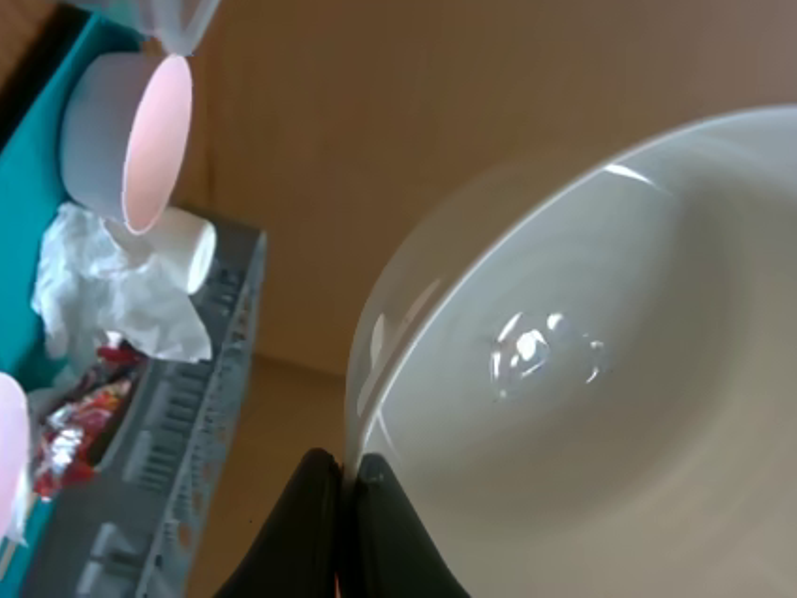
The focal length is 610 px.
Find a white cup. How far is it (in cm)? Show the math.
Position in the image: (126, 117)
Opposite edges: (105, 216), (141, 55)
Size in the image = sqrt((141 - 105)^2 + (216 - 55)^2) = 165 px
Physical size ≈ 9.7 cm
Depth = focal length * physical size / size in the image = 610 * 9.7 / 165 = 35.9 cm
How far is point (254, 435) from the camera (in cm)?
123.0
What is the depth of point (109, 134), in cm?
33.8
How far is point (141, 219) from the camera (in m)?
0.42
